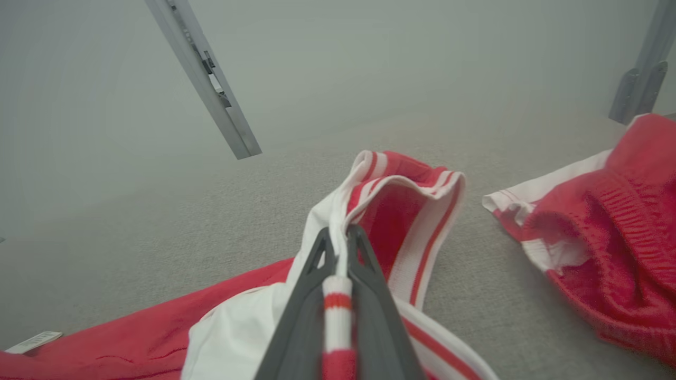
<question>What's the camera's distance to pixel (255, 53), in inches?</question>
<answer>22.3 in</answer>
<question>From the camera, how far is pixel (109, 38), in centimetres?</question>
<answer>52.7 cm</answer>
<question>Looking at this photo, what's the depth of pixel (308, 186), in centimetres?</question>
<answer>28.1 cm</answer>
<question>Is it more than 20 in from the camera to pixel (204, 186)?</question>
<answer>no</answer>
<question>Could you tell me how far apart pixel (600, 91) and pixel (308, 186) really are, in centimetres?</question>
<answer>82.4 cm</answer>
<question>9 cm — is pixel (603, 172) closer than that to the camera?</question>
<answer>no</answer>
